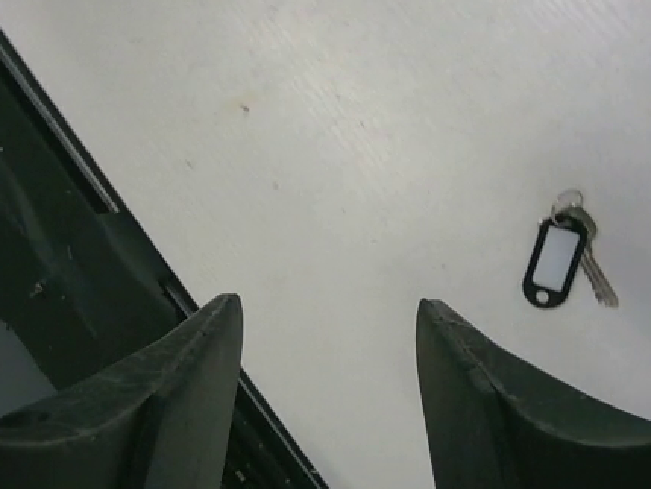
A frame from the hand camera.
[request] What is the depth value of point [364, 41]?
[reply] 0.298 metres.
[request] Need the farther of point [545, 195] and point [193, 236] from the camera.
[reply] Point [193, 236].
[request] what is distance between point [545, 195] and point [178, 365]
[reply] 0.229 metres.
